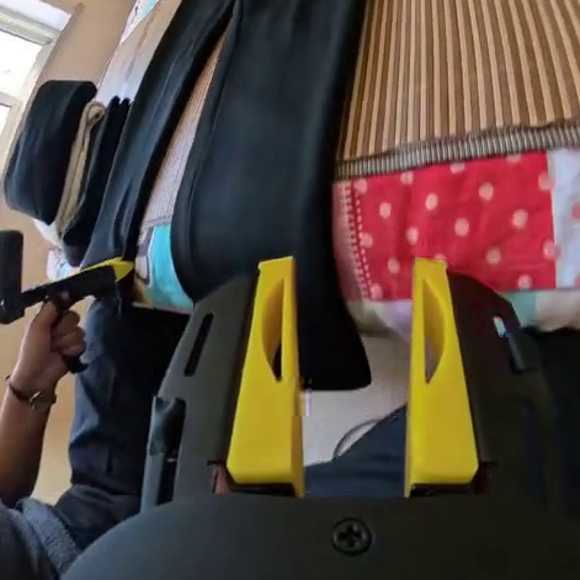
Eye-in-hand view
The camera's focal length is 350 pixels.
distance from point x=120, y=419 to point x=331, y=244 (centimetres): 63
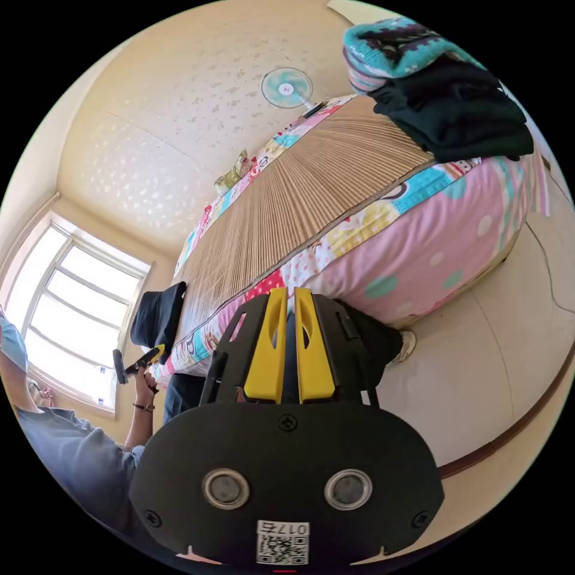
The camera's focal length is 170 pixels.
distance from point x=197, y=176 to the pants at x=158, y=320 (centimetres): 194
